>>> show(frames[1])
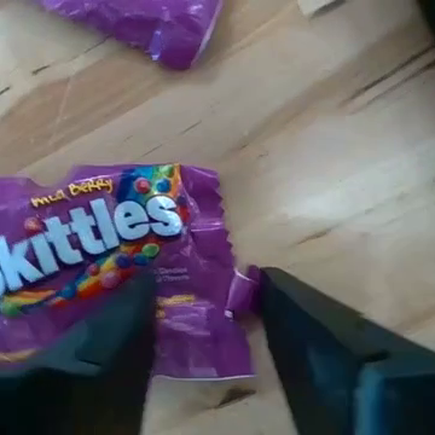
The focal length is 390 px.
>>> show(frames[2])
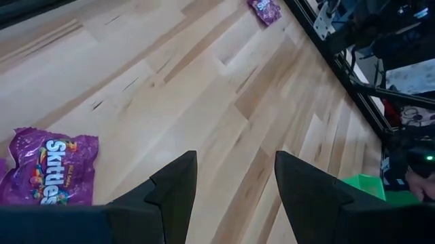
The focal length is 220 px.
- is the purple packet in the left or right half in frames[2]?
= left
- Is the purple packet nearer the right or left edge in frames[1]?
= left
